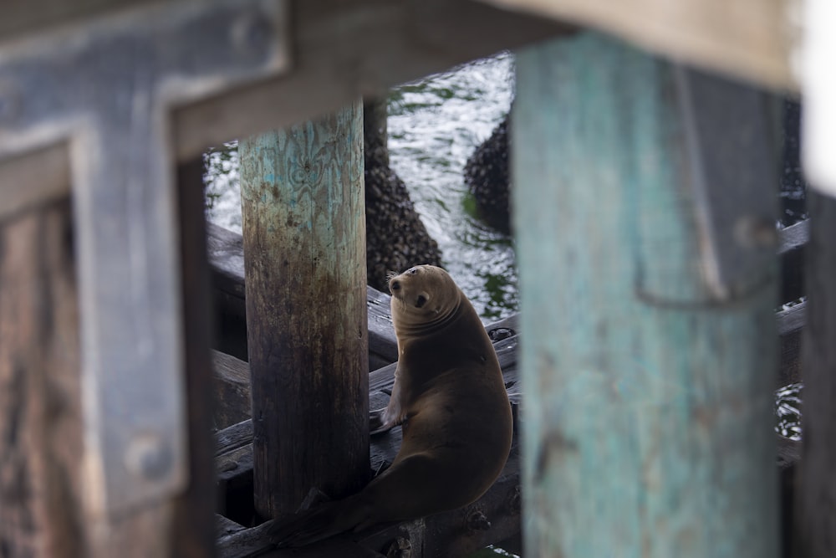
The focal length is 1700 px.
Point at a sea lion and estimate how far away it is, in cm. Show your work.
Location: (429, 416)
Endpoints: (386, 521), (469, 303)
Size in the image = √((469 − 386)² + (521 − 303)²) = 233 px
Real size ≈ 68.0 cm
Distance from the camera = focal length × real size / size in the image = 1700 × 68.0 / 233 = 496.1 cm
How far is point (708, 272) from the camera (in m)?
2.783
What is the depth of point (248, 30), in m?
2.656
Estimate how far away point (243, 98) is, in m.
2.706
